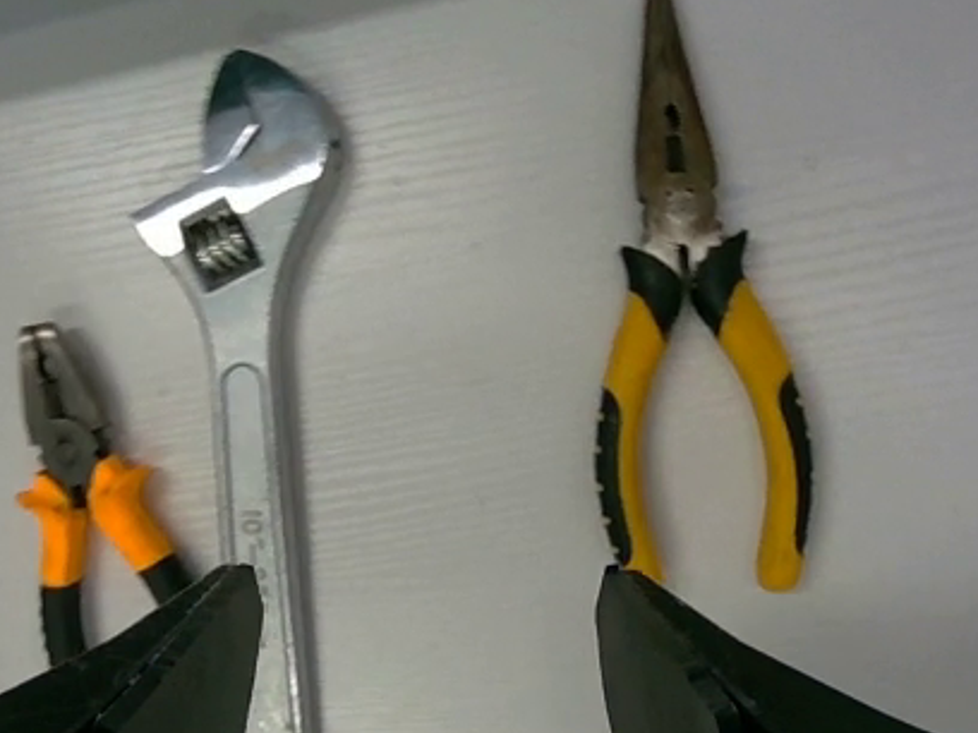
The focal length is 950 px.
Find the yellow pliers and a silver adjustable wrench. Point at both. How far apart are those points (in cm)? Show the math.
Yellow pliers: at (87, 485), depth ~ 29.5 cm
Silver adjustable wrench: at (231, 233), depth ~ 27.4 cm
Offset in the image plane ~ 8.9 cm
Depth offset = 29.5 - 27.4 = 2.1 cm
Straight-line distance = sqrt(offset in the image plane**2 + depth offset**2) = sqrt(8.9**2 + 2.1**2) = 9.1 cm
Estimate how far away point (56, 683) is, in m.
0.096
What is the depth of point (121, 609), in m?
0.310
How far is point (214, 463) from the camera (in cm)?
29.7
